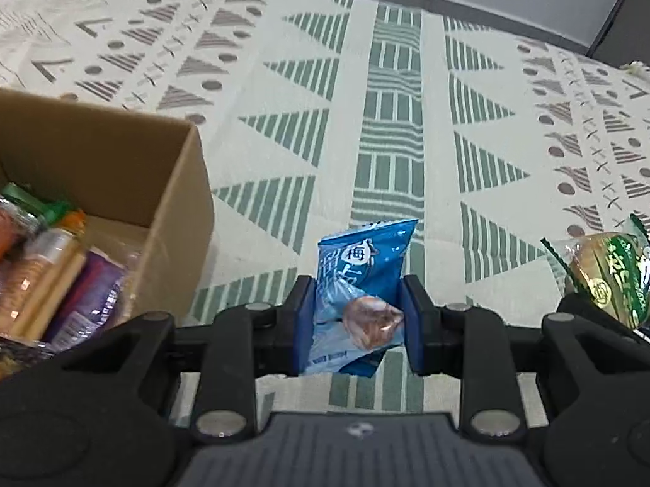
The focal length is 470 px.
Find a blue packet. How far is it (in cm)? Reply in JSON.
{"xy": [358, 321], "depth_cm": 13.7}
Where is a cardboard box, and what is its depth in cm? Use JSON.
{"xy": [134, 170], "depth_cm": 23.0}
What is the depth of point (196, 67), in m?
0.396
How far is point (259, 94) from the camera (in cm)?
38.9
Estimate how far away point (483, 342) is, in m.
0.085
